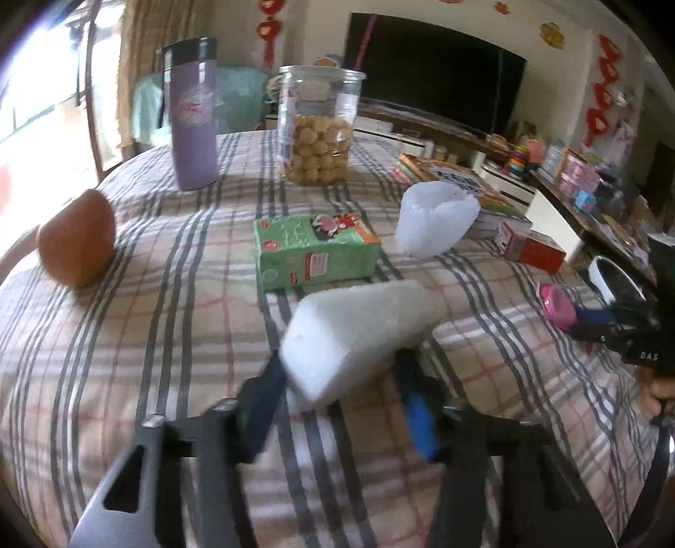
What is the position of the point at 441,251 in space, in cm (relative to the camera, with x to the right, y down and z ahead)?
(9.2, -3.4, 22.4)

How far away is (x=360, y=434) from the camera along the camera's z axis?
4.37 inches

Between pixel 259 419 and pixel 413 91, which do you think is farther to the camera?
pixel 413 91

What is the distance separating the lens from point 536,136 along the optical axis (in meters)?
1.233

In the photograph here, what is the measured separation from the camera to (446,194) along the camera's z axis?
199 mm

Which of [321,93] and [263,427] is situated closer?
[263,427]

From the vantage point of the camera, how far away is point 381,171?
1.169 ft

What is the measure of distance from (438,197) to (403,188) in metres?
0.143

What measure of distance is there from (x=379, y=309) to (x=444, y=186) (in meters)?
0.167

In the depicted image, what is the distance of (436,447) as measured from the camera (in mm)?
60

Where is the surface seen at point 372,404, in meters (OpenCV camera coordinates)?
(0.016, 0.058, 0.122)

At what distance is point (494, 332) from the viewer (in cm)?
16.8

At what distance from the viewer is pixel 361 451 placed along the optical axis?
0.347 ft

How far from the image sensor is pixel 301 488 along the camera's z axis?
0.091 meters

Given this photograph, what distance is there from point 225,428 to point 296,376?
0.121ft

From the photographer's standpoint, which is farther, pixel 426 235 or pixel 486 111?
pixel 486 111

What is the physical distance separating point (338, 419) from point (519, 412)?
4.64 inches
